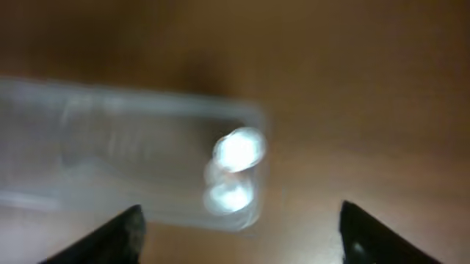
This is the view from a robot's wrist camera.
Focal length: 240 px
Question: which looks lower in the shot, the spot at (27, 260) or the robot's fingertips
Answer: The spot at (27, 260)

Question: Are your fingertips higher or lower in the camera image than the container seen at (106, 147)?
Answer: Lower

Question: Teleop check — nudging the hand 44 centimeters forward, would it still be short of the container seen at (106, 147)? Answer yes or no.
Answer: No

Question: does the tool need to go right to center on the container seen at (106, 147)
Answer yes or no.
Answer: No

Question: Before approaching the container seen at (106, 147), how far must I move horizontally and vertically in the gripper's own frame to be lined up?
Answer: Left by 19.1 centimeters, then down by 9.8 centimeters

